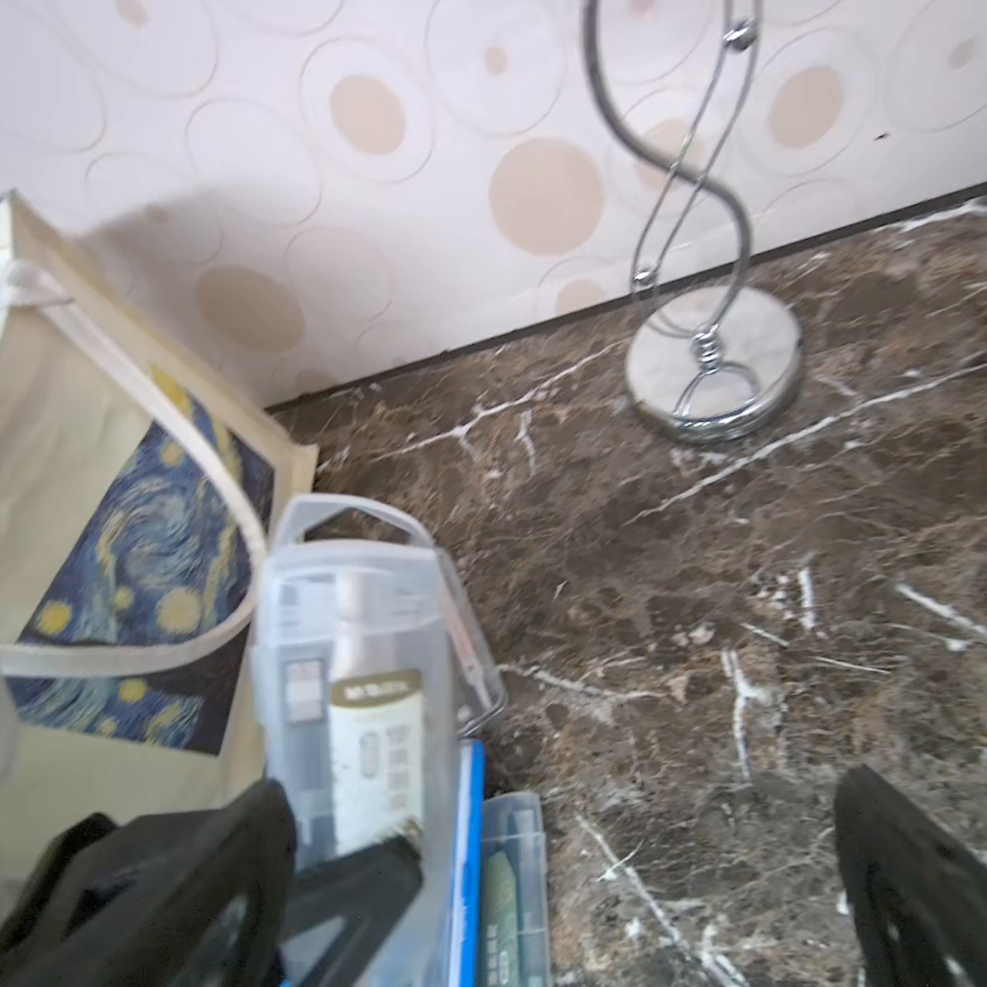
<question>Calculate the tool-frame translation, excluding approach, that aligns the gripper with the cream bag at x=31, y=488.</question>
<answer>left by 27.2cm, then down by 3.9cm</answer>
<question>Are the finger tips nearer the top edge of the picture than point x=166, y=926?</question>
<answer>yes</answer>
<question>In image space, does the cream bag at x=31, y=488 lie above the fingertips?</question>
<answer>yes</answer>
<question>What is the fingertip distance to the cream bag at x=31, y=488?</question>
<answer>33.3cm</answer>
